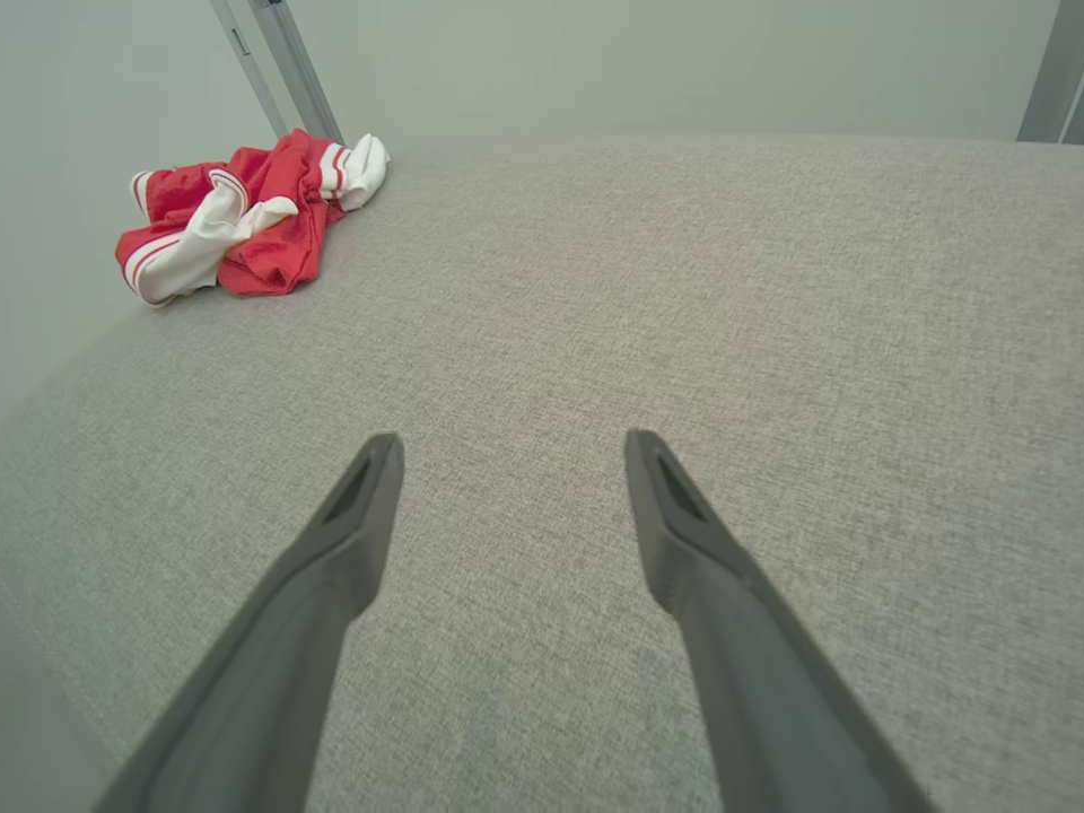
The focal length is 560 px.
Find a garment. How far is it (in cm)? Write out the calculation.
Location: (239, 212)
Opposite edges: (118, 259), (377, 187)
Apparent size = √((377 - 118)² + (259 - 187)²) = 269 px
Real size ≈ 19.1 cm
Depth = focal length × real size / apparent size = 560 × 19.1 / 269 = 39.8 cm
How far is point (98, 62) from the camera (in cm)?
66.1
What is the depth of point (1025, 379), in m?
0.176
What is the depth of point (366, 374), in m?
0.276
